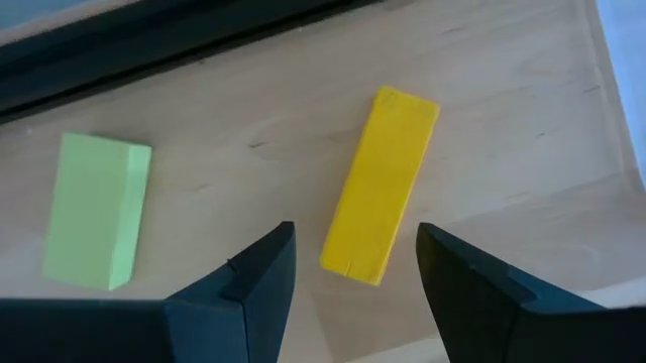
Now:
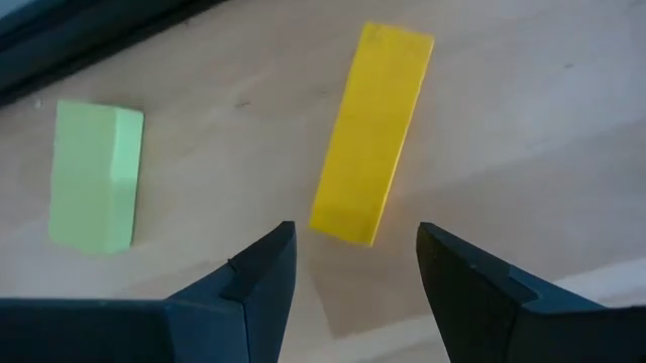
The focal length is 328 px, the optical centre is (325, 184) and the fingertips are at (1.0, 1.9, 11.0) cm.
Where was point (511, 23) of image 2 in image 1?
[500, 97]
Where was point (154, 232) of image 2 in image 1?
[155, 267]
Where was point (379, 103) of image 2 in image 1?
[391, 158]
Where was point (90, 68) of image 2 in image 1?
[92, 97]
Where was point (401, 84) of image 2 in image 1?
[411, 143]
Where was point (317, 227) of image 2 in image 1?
[327, 266]
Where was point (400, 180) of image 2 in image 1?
[405, 225]
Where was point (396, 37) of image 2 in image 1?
[408, 102]
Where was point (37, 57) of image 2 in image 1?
[41, 88]
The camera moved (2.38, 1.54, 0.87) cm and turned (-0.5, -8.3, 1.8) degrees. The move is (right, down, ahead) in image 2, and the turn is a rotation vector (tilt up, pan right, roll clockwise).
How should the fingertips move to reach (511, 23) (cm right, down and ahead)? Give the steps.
Match in image 1: (500, 97)
Lens distortion: small
Without the rotation = (500, 97) rotated by (0.5, 8.3, -1.8) degrees = (564, 79)
Disparity in y = 79 - 23 = 56 px
Pixels from centre = 79 - 184 = -105 px
Depth = (focal length * move down - pixels from centre * move ahead) / disparity = (328 * 1.54 - (-105) * 0.87) / 56 = (505.12 - (-91.35)) / 56 = 596.47 / 56 = 10.7 cm
Right of the camera = (x - centre x) * depth / focal length = (511 - 325) * 10.7 / 328 = 6.1 cm
Down from the camera = (y - centre y) * depth / focal length = (23 - 184) * 10.7 / 328 = -5.3 cm
From the fingertips = (right, down, depth) - fingertips = (6.1, -5.3, 10.7) - (1.0, 1.9, 11.0) = (5.1, -7.2, -0.3) cm
Between the fingers? no
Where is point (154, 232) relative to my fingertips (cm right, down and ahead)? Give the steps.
Match in image 1: (155, 267)
Lens distortion: small
Without the rotation = (155, 267) rotated by (0.5, 8.3, -1.8) degrees = (214, 263)
Disparity in x = 214 - 154 = 60 px
Pixels from centre = 214 - 325 = -111 px
Depth = (focal length * move right - pixels from centre * move ahead) / disparity = (328 * 2.38 - (-111) * 0.87) / 60 = (780.64 - (-96.57)) / 60 = 877.21 / 60 = 14.6 cm
Right of the camera = (x - centre x) * depth / focal length = (154 - 325) * 14.6 / 328 = -7.6 cm
Down from the camera = (y - centre y) * depth / focal length = (232 - 184) * 14.6 / 328 = 2.1 cm
From the fingertips = (right, down, depth) - fingertips = (-7.6, 2.1, 14.6) - (1.0, 1.9, 11.0) = (-8.6, 0.2, 3.6) cm
Between the fingers? no
